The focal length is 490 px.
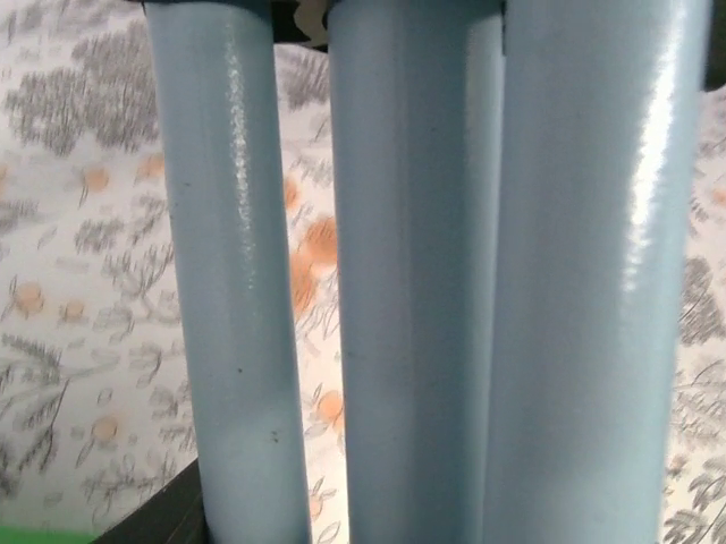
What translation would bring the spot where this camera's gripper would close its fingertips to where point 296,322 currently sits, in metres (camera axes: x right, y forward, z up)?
(-0.035, 0.144, 0.010)

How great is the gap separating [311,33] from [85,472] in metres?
0.192

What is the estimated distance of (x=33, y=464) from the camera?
18.5cm

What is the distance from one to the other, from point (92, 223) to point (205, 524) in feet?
0.684

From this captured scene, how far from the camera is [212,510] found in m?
0.065

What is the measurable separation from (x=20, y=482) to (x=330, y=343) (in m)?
0.132

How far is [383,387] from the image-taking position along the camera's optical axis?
0.064 meters

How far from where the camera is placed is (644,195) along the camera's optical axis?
0.144 ft

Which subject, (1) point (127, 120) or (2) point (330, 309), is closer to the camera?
(2) point (330, 309)

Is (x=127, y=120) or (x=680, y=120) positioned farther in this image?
(x=127, y=120)

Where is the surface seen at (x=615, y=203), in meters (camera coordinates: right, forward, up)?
(0.023, 0.044, 0.006)

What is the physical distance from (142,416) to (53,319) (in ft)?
0.191

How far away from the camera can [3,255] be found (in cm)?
21.8

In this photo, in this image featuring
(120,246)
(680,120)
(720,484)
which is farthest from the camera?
(720,484)

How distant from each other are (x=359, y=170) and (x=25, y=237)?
0.738 ft

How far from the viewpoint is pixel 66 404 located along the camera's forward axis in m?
0.197

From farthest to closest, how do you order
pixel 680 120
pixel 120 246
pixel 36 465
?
pixel 120 246 → pixel 36 465 → pixel 680 120

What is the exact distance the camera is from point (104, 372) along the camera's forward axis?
206mm

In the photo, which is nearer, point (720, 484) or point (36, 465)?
point (36, 465)

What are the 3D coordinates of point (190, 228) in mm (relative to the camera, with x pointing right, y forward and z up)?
(-21, 61, 5)

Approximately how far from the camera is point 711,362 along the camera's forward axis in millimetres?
293

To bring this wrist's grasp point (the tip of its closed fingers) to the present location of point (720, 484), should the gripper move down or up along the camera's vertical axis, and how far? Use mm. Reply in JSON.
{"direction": "down", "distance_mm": 78}

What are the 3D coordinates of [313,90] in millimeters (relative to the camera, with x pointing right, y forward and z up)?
(-32, 313, 116)

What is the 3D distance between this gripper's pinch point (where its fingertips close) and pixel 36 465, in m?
0.160

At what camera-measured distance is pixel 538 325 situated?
4.7 centimetres

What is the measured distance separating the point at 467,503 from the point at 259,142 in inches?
2.18

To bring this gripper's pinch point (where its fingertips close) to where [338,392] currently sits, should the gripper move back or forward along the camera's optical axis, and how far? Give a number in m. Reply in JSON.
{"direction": "forward", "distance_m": 0.133}
